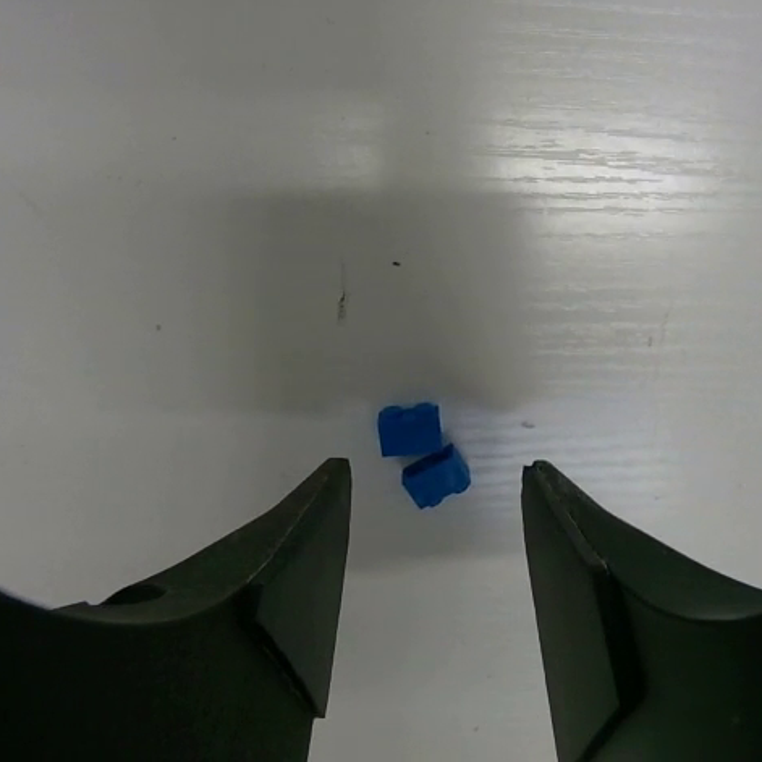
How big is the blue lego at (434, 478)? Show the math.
Physical size: about 1.7 cm
Endpoints: (408, 492), (464, 463)
Size in pixels = sqrt((464 - 408)^2 + (492 - 463)^2) = 63 px
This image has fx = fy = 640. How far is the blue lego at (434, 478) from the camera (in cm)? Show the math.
Distance from the camera = focal length * physical size / size in pixels = 640 * 1.7 / 63 = 17.3 cm
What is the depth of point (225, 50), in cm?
13.4
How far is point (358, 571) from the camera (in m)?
0.18
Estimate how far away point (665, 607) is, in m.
0.07
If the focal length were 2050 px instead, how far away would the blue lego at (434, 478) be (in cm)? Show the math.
Distance from the camera = focal length * physical size / size in pixels = 2050 * 1.7 / 63 = 55.3 cm
